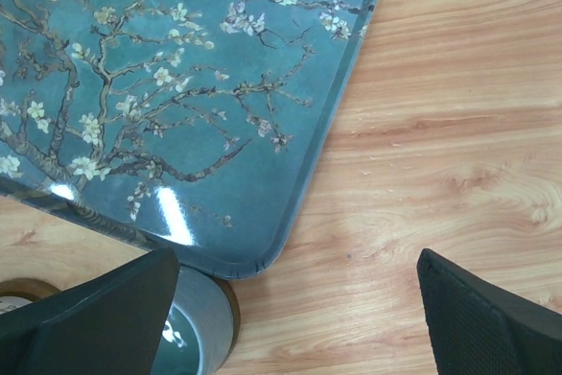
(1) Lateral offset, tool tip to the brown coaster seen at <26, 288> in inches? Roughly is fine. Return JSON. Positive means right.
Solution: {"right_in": -9}
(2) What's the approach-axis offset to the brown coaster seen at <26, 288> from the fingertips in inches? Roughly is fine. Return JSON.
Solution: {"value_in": 3}
